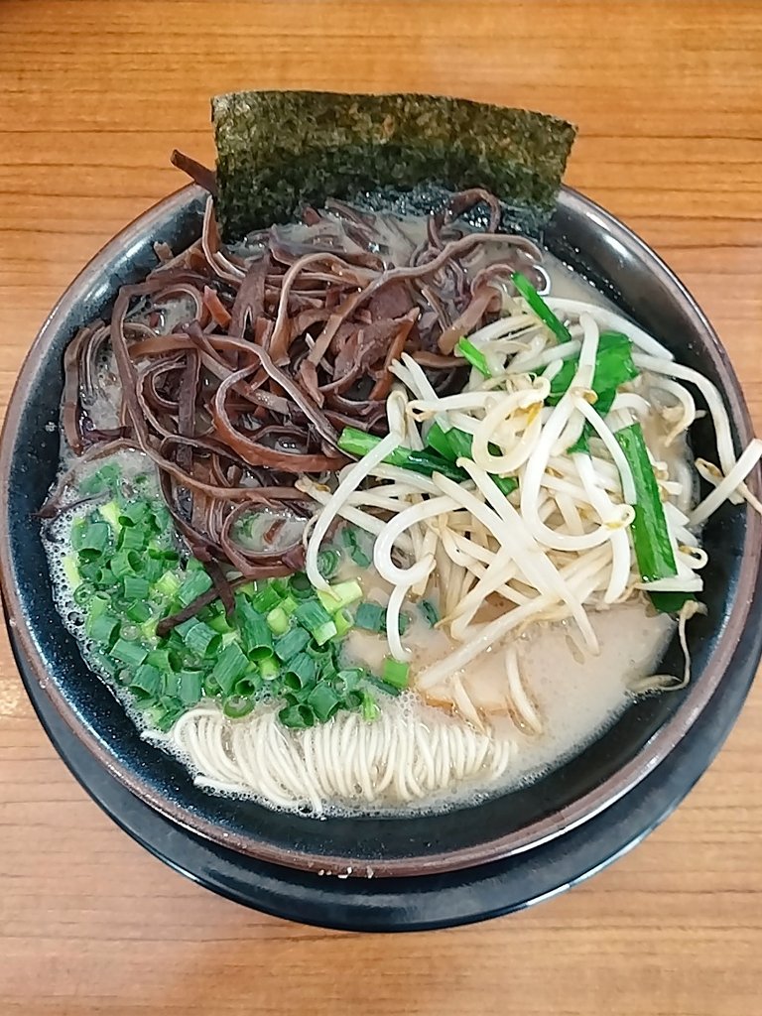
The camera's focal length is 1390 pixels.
in the picture how much farther away the spot at pixel (36, 219) is than the spot at pixel (573, 366)
Answer in m. Number only. Answer: 0.064
Tell me how far into the scene the toasted seaweed at (376, 153) sits, measured from the camera. Answer in m. Number only. Answer: 0.382
Say the depth of the spot at pixel (468, 513). Answer in m. Number only. Answer: 0.362
Could you tell me how far apart the toasted seaweed at (376, 153) and the spot at pixel (468, 513) really are (m)? Number only. Answer: 0.104
The spot at pixel (483, 675) closer than 0.9 m to the lens? Answer: Yes.
Give me the direct distance from the spot at pixel (573, 366) to the spot at pixel (36, 219). Answer in m. Number only. Answer: 0.178
